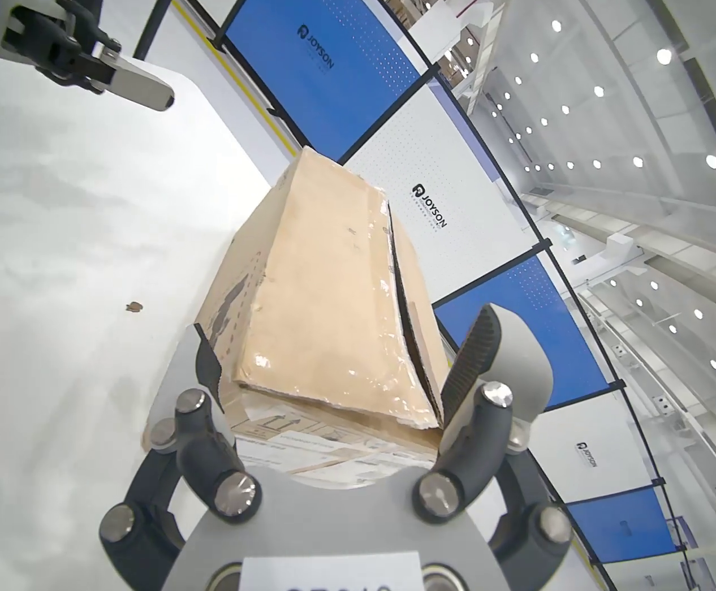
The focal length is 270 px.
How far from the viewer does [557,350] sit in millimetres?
2435

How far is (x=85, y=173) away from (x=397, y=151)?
7.307 ft

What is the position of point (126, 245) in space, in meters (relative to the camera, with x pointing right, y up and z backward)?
(-0.253, 0.052, -0.284)

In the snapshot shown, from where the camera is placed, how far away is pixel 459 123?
199.0 cm

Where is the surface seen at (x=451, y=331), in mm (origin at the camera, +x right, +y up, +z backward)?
(885, -392, -2703)

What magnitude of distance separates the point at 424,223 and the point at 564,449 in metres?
2.65

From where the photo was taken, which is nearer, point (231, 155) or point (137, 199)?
point (137, 199)

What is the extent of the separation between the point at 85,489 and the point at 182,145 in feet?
1.53

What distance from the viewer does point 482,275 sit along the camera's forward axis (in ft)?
7.84

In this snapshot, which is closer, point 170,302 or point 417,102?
point 170,302

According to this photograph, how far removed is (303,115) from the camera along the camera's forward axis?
2.28 metres

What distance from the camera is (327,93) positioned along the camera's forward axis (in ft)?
7.06

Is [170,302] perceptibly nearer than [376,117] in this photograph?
Yes

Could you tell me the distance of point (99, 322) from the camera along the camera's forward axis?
0.761 feet

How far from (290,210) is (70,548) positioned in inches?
11.61

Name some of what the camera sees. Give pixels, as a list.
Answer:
- box (330, 280)

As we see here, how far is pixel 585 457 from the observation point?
2661 mm

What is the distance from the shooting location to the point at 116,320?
243 mm
